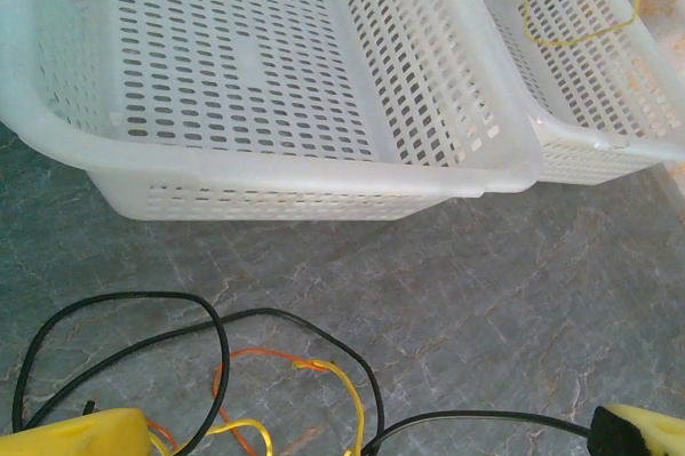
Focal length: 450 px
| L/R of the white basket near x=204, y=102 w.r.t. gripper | left |
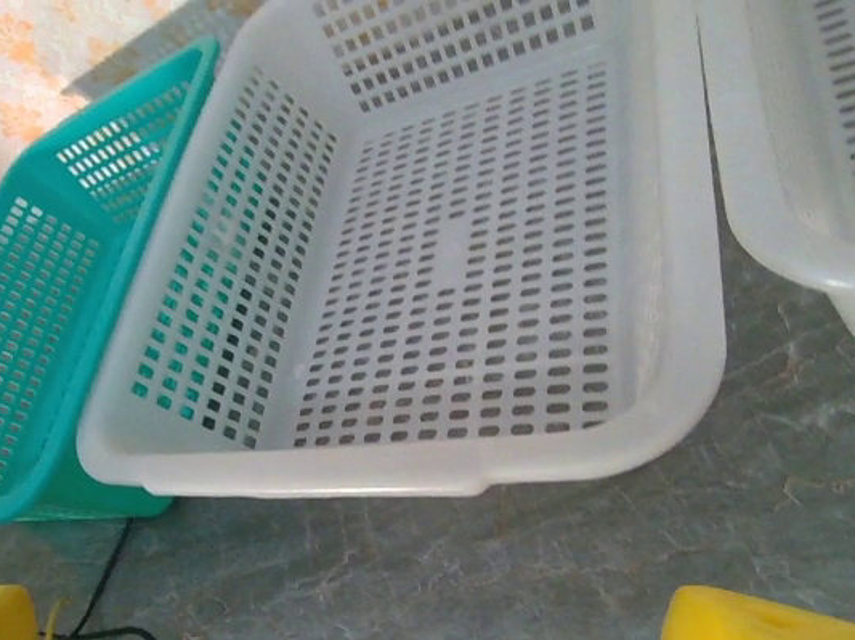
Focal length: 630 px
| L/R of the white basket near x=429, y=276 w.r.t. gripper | right |
